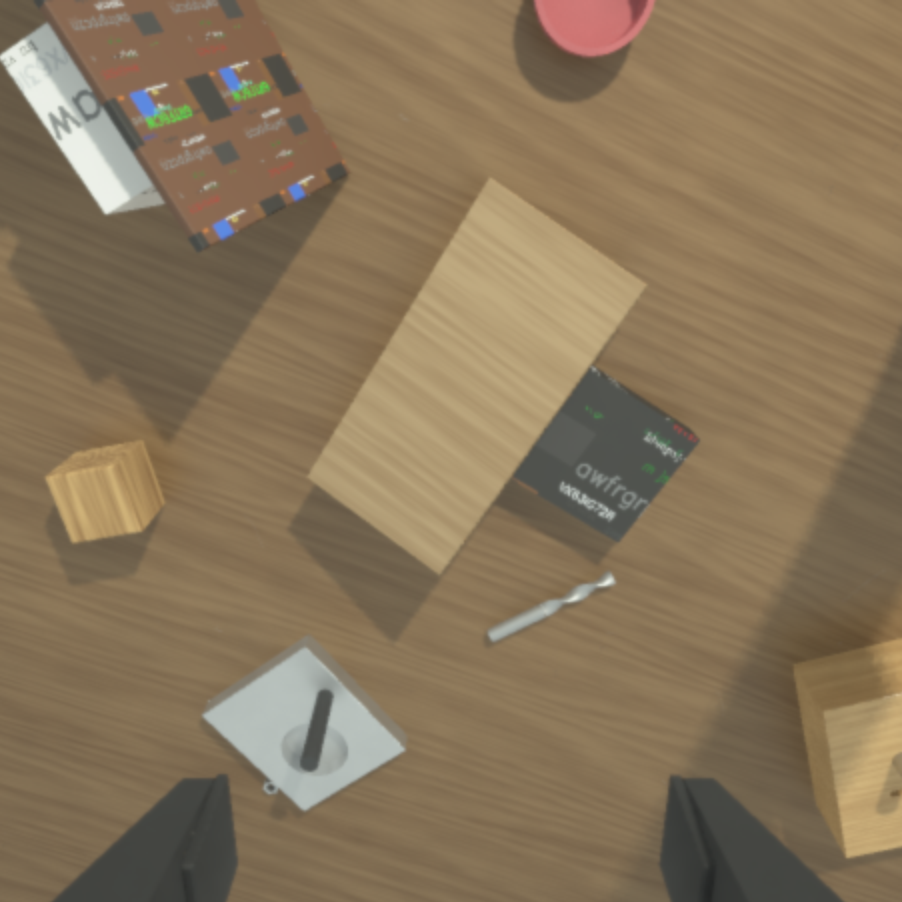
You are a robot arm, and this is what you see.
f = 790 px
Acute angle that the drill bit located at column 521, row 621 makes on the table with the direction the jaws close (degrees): 30
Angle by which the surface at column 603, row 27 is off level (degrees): 0
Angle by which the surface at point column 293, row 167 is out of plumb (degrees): 28
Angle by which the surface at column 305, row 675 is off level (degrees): 0
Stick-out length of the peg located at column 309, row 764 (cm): 6
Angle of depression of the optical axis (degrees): 70
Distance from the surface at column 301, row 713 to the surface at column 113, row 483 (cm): 19
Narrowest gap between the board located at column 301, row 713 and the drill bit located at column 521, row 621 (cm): 9
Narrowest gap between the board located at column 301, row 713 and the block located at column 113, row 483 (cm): 12
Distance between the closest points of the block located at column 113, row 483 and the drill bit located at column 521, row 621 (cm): 21
